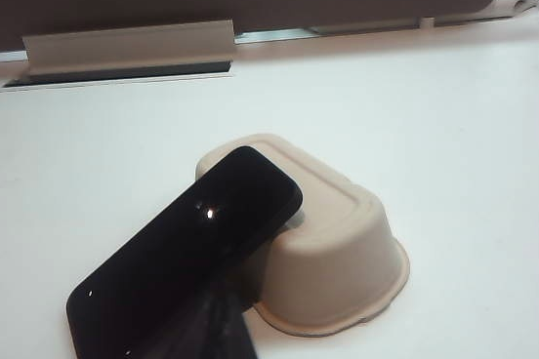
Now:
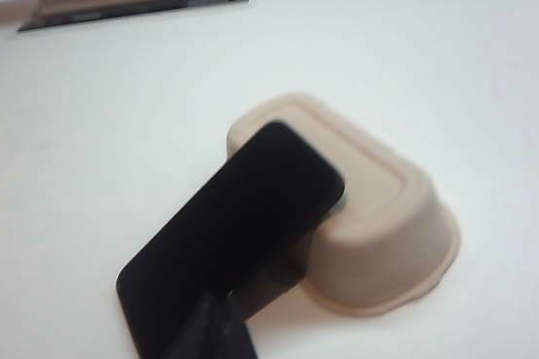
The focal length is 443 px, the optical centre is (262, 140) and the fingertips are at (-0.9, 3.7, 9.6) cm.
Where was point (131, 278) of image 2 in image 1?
[84, 296]
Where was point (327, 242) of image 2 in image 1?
[283, 252]
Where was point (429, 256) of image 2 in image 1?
[378, 277]
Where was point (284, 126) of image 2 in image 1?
[251, 148]
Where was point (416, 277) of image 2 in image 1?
[366, 298]
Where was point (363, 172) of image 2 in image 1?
[321, 195]
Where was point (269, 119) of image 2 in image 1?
[237, 147]
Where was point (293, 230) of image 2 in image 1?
[251, 238]
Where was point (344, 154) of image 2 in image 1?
[304, 181]
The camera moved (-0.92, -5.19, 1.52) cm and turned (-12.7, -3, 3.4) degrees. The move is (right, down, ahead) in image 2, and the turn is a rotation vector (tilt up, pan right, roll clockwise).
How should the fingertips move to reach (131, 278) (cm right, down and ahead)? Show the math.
Same point in image 1: (84, 296)
Lens distortion: small
With the camera's turn undone = (84, 296) rotated by (12.7, 3, -3.4) degrees = (125, 199)
Shift in y = 199 - 278 = -79 px
Pixels from centre = 199 - 140 = 59 px
Depth = (focal length × move down - pixels from centre × move ahead) / shift = (443 × (-5.19) - 59 × 1.52) / (-79) = (-2299.17 - 89.68) / (-79) = -2388.85 / (-79) = 30.2 cm
Right of the camera = (x - centre x) × depth / focal length = (131 - 262) × 30.2 / 443 = -8.9 cm
Down from the camera = (y - centre y) × depth / focal length = (278 - 140) × 30.2 / 443 = 9.4 cm
From the fingertips = (right, down, depth) - fingertips = (-8.9, 9.4, 30.2) - (-0.9, 3.7, 9.6) = (-8.0, 5.7, 20.6) cm
Would closing now pinch that exact spot? no
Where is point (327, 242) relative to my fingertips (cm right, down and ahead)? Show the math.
Same point in image 1: (283, 252)
Lens distortion: small
With the camera's turn undone = (283, 252) rotated by (12.7, 3, -3.4) degrees = (309, 150)
Shift in y = 150 - 242 = -92 px
Pixels from centre = 150 - 140 = 10 px
Depth = (focal length × move down - pixels from centre × move ahead) / shift = (443 × (-5.19) - 10 × 1.52) / (-92) = (-2299.17 - 15.2) / (-92) = -2314.37 / (-92) = 25.2 cm
Right of the camera = (x - centre x) × depth / focal length = (327 - 262) × 25.2 / 443 = 3.7 cm
Down from the camera = (y - centre y) × depth / focal length = (242 - 140) × 25.2 / 443 = 5.8 cm
From the fingertips = (right, down, depth) - fingertips = (3.7, 5.8, 25.2) - (-0.9, 3.7, 9.6) = (4.6, 2.1, 15.6) cm
Would closing now pinch that exact spot? no
